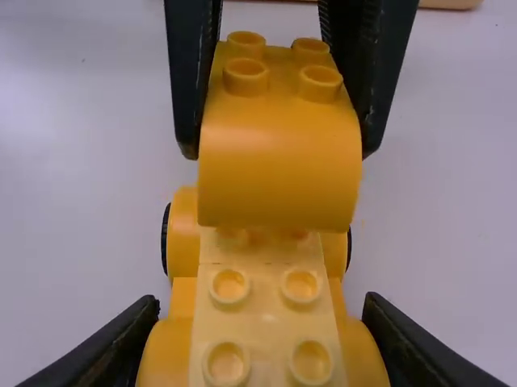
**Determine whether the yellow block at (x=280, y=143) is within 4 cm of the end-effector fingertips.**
Nope

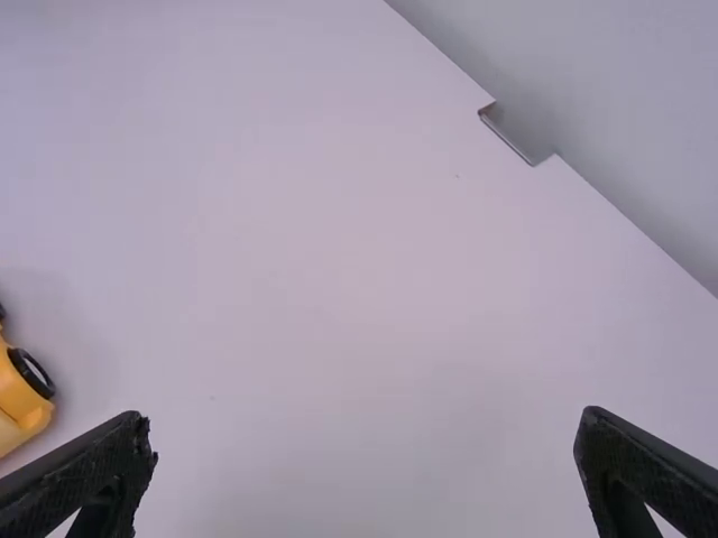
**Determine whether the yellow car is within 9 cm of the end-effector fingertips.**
Nope

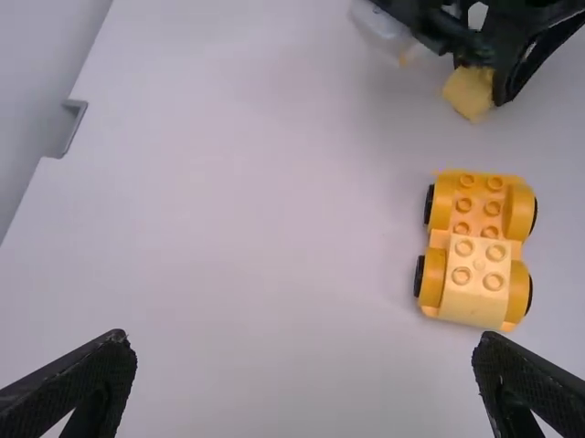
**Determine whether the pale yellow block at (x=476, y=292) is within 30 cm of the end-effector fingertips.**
Yep

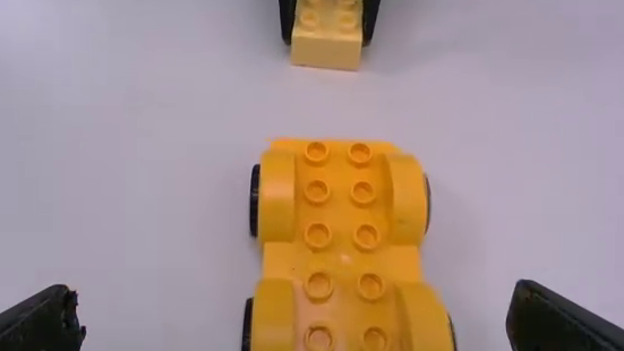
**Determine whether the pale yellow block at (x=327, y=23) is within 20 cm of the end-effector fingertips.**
Yep

